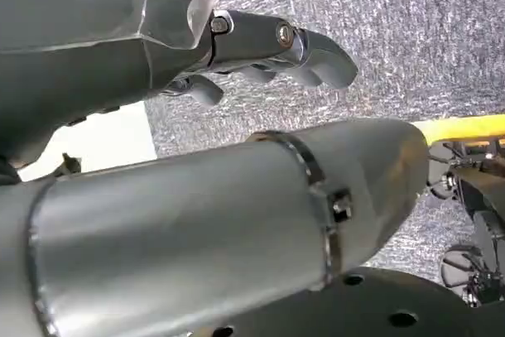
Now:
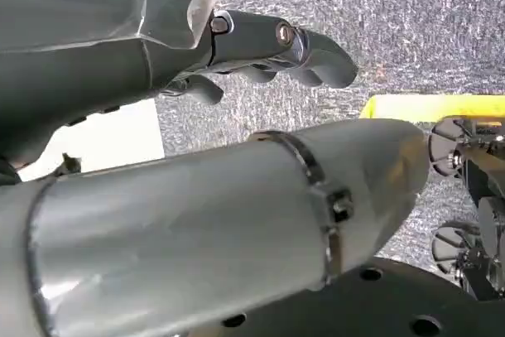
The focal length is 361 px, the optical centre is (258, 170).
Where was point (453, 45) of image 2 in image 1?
[432, 73]
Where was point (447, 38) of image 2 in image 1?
[425, 67]
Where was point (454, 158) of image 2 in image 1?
[448, 180]
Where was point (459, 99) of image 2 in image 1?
[446, 123]
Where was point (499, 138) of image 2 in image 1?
[489, 156]
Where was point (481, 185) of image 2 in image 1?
[478, 205]
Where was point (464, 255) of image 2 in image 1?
[474, 278]
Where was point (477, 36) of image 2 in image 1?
[453, 63]
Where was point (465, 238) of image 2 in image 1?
[473, 260]
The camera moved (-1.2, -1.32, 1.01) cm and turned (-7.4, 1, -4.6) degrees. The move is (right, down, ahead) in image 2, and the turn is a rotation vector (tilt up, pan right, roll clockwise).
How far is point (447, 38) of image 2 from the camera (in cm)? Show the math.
Match in image 1: (425, 67)
Lens distortion: small
With the camera's turn undone = (425, 67) rotated by (7.4, -1, 4.6) degrees = (434, 30)
Parallax in x = 434 - 447 = -13 px
Pixels from centre = 434 - 258 = 176 px
Depth = (focal length · move right - pixels from centre · move ahead) / parallax = (361 · (-1.2) - 176 · 1.01) / (-13) = (-433.2 - 177.76) / (-13) = -610.96 / (-13) = 47.0 cm
